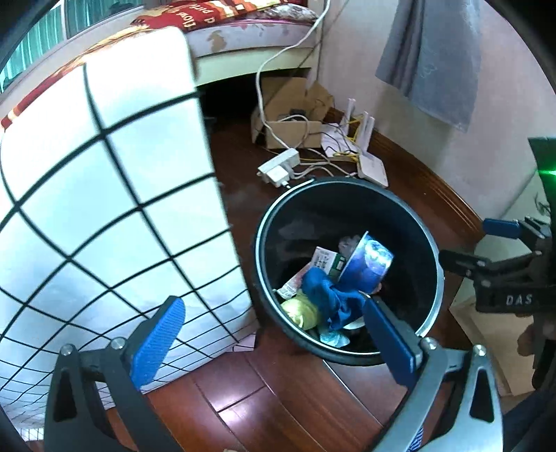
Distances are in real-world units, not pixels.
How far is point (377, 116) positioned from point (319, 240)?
638mm

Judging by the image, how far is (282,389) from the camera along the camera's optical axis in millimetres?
331

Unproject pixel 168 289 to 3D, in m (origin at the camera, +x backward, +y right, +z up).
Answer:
(-0.127, -0.069, -0.035)

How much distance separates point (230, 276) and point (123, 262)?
8.1 cm

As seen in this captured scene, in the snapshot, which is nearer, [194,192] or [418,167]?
[194,192]

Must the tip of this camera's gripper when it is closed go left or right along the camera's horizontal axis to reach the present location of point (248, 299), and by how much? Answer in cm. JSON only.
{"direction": "left", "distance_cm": 2.2}

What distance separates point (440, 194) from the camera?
0.58 meters

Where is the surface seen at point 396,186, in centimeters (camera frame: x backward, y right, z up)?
(-62.9, 43.4, 17.6)

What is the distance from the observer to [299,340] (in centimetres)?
17.1

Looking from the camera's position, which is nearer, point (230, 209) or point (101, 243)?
point (101, 243)

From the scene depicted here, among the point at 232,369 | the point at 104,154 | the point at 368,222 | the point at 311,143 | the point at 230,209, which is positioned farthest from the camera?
the point at 311,143

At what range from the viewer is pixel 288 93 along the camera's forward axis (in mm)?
743

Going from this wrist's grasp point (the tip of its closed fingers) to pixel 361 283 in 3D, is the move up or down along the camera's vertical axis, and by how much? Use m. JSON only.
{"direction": "down", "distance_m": 0.028}

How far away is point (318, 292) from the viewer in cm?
28.6

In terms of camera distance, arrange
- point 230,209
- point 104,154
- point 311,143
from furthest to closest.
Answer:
point 311,143 > point 230,209 > point 104,154

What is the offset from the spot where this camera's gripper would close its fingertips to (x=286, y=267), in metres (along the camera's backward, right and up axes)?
(-0.265, 0.028, -0.022)

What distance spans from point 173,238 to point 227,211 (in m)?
0.47

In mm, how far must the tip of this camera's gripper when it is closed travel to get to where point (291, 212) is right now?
173

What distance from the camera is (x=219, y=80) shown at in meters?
0.54

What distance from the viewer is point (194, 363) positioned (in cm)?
24.3

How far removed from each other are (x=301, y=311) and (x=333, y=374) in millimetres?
194

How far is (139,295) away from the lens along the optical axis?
11.5 cm

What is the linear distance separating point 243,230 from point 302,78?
707 millimetres

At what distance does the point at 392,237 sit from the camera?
0.29 metres

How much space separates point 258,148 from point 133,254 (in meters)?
0.71

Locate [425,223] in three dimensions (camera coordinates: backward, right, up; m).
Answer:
(-0.547, 0.492, 0.044)

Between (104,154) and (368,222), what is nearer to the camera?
(104,154)
